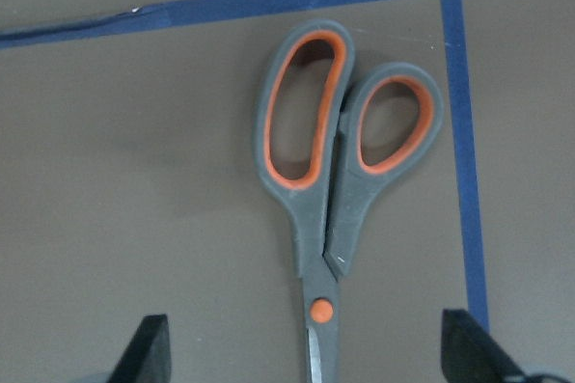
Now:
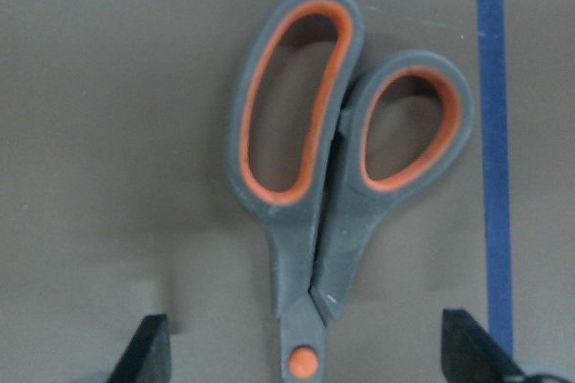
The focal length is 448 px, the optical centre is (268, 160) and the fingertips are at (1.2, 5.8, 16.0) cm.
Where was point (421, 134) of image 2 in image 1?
[403, 127]
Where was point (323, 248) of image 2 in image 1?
[332, 221]
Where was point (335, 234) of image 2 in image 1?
[340, 210]
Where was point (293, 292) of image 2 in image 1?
[311, 256]
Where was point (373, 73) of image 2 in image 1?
[363, 83]
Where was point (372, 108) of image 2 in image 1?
[364, 110]
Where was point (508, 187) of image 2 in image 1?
[475, 164]
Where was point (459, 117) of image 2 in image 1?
[432, 112]
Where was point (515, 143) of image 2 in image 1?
[479, 128]
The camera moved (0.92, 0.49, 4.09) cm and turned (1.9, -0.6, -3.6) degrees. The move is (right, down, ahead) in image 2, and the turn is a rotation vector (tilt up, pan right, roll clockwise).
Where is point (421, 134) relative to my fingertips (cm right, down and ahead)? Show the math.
In image 1: (403, 127)
Lens distortion: small
With the camera's turn undone = (403, 127) rotated by (-1.9, 0.6, 3.6) degrees = (409, 151)
Shift in y = 151 − 134 = 17 px
Pixels from centre = 151 − 160 = -9 px
Depth = (focal length × move down − pixels from centre × move ahead) / shift = (448 × 0.49 − (-9) × 4.09) / 17 = (219.52 − (-36.81)) / 17 = 256.33 / 17 = 15.1 cm
Right of the camera = (x − centre x) × depth / focal length = (421 − 268) × 15.1 / 448 = 5.2 cm
Down from the camera = (y − centre y) × depth / focal length = (134 − 160) × 15.1 / 448 = -0.9 cm
Offset = (right, down, depth) − fingertips = (5.2, -0.9, 15.1) − (1.2, 5.8, 16.0) = (4.0, -6.7, -0.9) cm
Between the fingers? no
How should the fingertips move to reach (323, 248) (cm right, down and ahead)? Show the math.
In image 1: (332, 221)
Lens distortion: small
With the camera's turn undone = (332, 221) rotated by (-1.9, 0.6, 3.6) degrees = (333, 240)
Shift in x = 333 − 323 = 10 px
Pixels from centre = 333 − 268 = 65 px
Depth = (focal length × move right − pixels from centre × move ahead) / shift = (448 × 0.92 − 65 × 4.09) / 10 = (412.16 − 265.85) / 10 = 146.31 / 10 = 14.6 cm
Right of the camera = (x − centre x) × depth / focal length = (323 − 268) × 14.6 / 448 = 1.8 cm
Down from the camera = (y − centre y) × depth / focal length = (248 − 160) × 14.6 / 448 = 2.9 cm
Offset = (right, down, depth) − fingertips = (1.8, 2.9, 14.6) − (1.2, 5.8, 16.0) = (0.6, -2.9, -1.4) cm
Between the fingers? no
